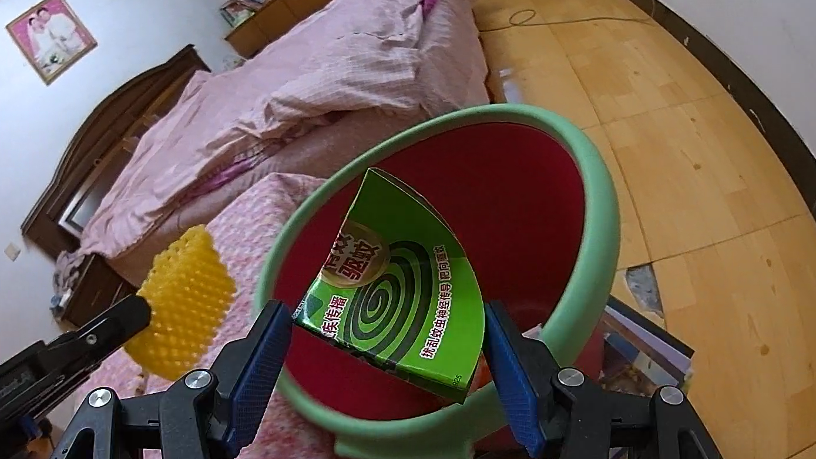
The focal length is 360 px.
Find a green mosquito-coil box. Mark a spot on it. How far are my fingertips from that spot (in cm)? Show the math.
Where the fingertips would meet: pixel (391, 312), depth ~ 12.9 cm
Green mosquito-coil box: pixel (402, 304), depth ~ 11.5 cm
Forward = object depth - fingertip depth = 11.5 - 12.9 = -1.4 cm
Right of the fingertips ~ 0.4 cm
Down from the fingertips ~ -0.7 cm
Straight-line distance = sqrt(forward**2 + right**2 + down**2) = sqrt((-1.4)**2 + 0.4**2 + (-0.7)**2) = 1.6 cm
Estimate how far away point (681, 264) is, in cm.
58.0
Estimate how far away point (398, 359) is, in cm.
10.2
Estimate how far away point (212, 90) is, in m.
2.222
